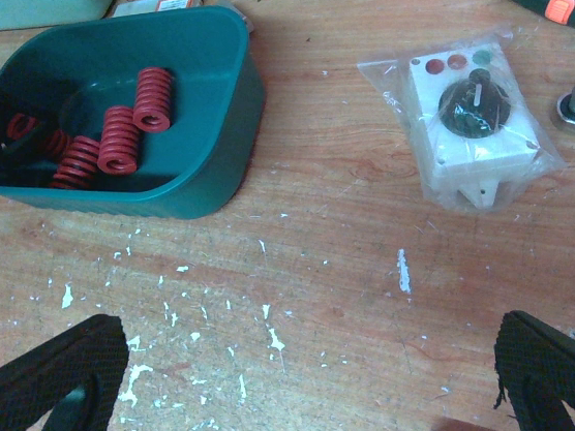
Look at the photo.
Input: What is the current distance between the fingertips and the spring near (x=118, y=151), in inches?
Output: 11.0 in.
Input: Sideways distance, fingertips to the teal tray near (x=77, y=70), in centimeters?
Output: 23.0 cm to the left.
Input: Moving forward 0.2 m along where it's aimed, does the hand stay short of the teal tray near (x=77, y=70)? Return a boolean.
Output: True
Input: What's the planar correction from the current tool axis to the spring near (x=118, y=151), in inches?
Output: 6.1 in to the left / 1.6 in down.
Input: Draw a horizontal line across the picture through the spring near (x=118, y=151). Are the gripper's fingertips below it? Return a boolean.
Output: True.
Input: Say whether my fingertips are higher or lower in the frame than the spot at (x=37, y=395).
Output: Higher.
